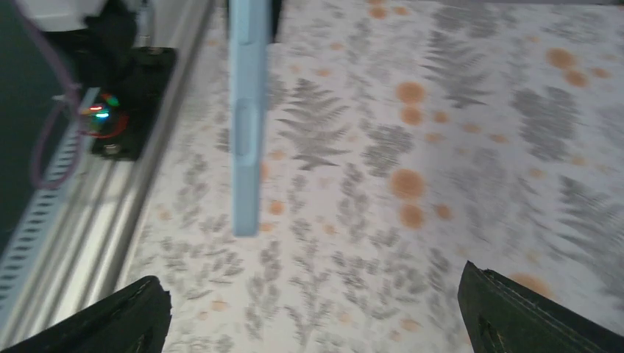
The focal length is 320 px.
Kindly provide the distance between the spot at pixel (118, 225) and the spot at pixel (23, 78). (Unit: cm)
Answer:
Around 32.3 centimetres.
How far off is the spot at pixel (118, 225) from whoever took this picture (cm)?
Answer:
Around 38.2 centimetres.
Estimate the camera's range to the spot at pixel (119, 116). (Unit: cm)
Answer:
Around 42.6 centimetres.
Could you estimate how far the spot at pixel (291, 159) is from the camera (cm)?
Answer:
Around 41.3 centimetres.
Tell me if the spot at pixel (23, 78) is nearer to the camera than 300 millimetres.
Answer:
No.
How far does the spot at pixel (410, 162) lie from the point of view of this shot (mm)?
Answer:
Around 404 millimetres.
